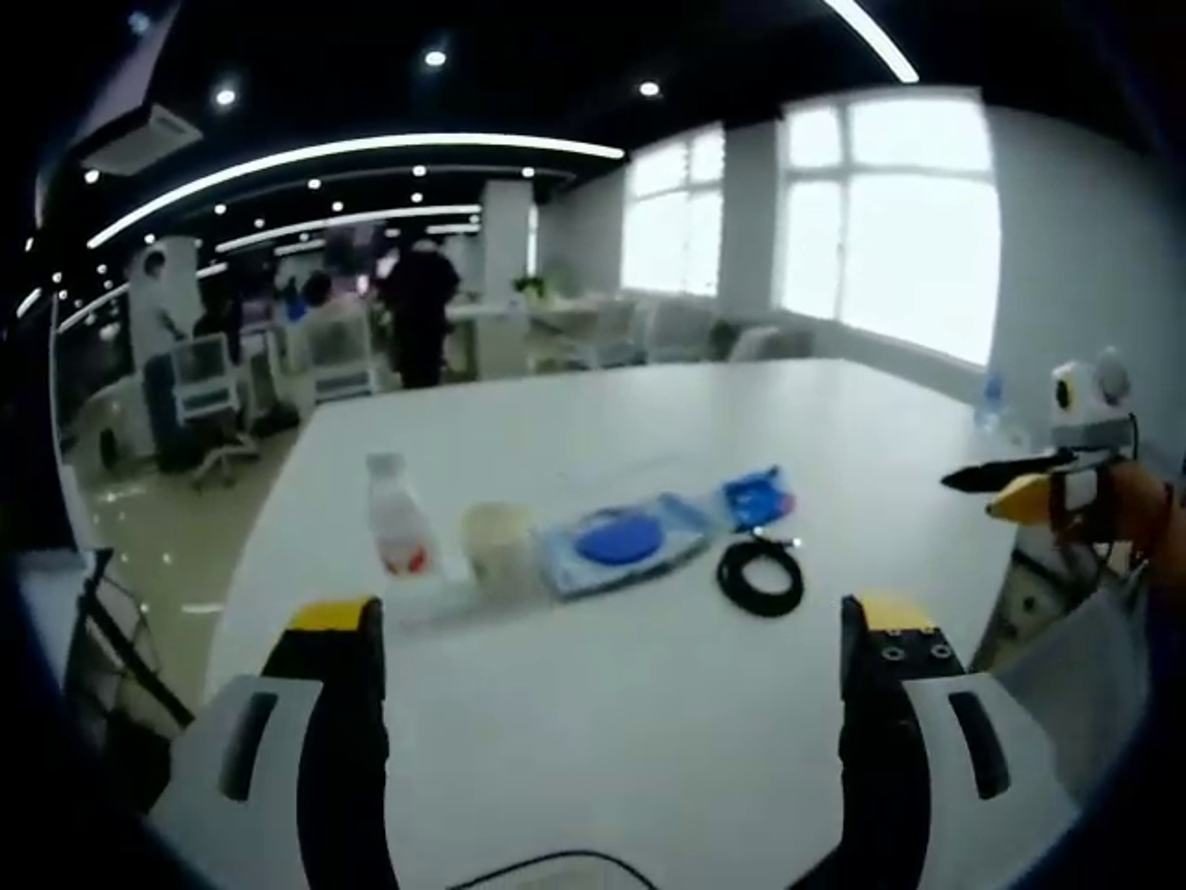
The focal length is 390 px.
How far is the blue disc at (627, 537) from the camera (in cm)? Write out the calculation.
Actual span ≈ 10.2 cm
Opposite edges: (575, 537), (662, 537)
Apparent span = 662 - 575 = 87 px
Distance from the camera = focal length × actual span / apparent span = 390 × 10.2 / 87 = 45.7 cm
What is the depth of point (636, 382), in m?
1.132
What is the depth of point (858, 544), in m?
0.447
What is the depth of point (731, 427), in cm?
83.9
